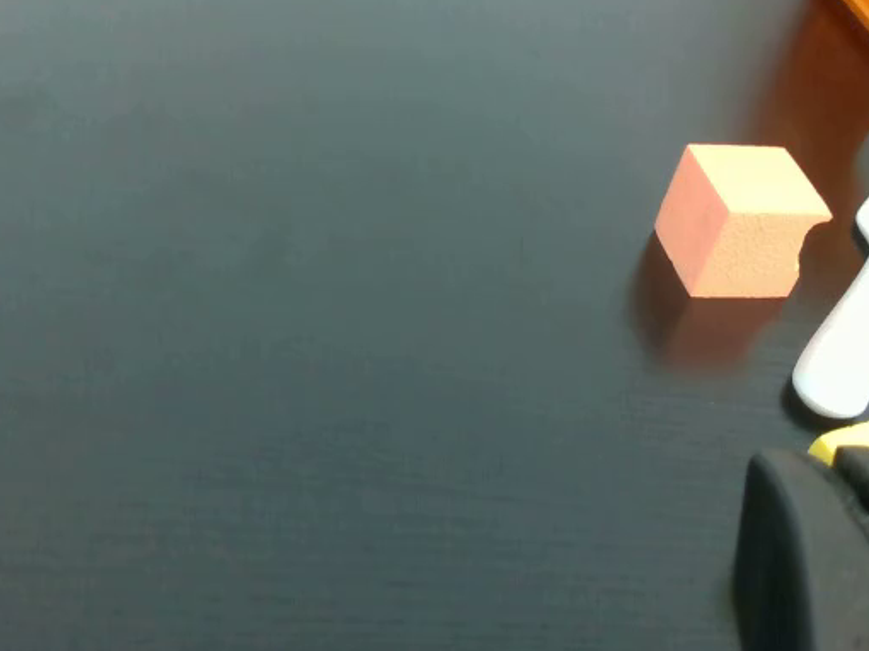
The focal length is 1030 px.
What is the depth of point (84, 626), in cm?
22.6
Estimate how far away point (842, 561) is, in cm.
8.6
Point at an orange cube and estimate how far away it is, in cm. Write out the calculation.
Pixel: (740, 208)
Edges: (656, 221), (827, 221)
Size in the image = 827 − 656 = 171 px
True size ≈ 5.7 cm
Distance = focal length × true size / size in the image = 1030 × 5.7 / 171 = 34.3 cm
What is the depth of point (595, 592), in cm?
25.3
